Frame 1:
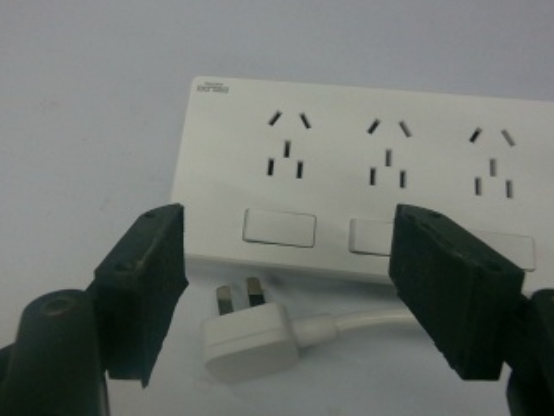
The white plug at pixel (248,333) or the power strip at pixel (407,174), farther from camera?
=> power strip
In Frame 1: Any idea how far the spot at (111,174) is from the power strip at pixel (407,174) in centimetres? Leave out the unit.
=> 14.5
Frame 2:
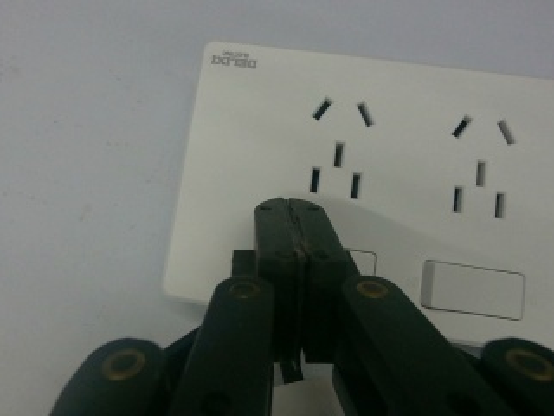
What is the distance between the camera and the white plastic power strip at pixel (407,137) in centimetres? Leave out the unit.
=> 12.1
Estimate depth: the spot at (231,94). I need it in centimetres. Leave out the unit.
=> 12.3
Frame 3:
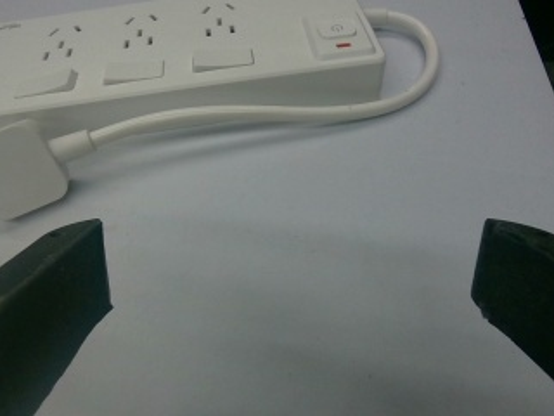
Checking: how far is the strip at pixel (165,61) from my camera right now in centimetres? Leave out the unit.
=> 18.3
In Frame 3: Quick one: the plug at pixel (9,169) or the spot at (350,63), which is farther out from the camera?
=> spot at (350,63)
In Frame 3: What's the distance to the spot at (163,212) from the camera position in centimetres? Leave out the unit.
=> 16.2
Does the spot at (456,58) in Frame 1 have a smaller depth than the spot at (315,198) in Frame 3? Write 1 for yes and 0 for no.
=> 0
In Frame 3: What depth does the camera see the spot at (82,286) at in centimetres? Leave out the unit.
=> 7.7
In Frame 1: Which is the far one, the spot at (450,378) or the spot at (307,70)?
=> spot at (307,70)
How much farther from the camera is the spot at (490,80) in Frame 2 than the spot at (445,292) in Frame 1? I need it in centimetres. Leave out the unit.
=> 4.5
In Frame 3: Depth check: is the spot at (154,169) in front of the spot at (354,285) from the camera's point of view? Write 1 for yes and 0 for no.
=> 0
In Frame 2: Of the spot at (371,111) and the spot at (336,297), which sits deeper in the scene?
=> spot at (371,111)
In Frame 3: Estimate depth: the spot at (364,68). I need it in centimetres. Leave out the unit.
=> 17.8
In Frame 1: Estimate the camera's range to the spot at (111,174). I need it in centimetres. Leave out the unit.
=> 19.1
